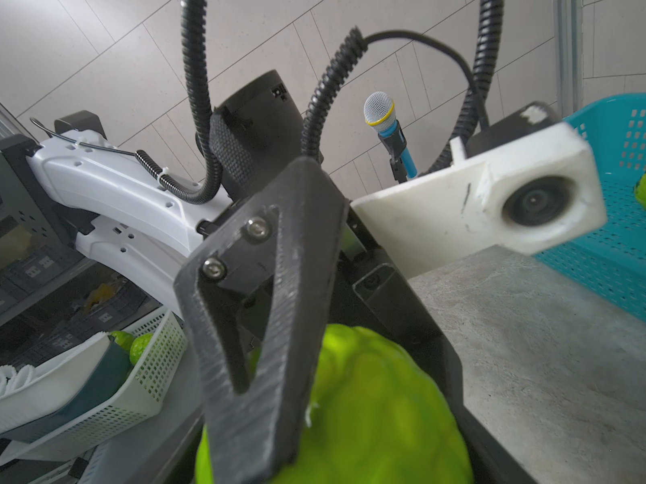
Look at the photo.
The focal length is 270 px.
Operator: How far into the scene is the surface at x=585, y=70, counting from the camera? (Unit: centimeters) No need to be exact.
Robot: It's roughly 56 cm from the lens.
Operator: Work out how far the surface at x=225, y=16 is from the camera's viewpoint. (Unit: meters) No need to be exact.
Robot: The depth is 0.53 m.
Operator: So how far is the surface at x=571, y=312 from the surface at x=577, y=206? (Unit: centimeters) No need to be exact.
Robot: 33 cm
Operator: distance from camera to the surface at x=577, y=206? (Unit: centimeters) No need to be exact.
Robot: Looks like 8 cm.
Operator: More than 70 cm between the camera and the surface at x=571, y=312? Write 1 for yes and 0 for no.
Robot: 0
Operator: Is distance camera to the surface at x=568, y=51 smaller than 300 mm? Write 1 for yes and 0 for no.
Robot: 0
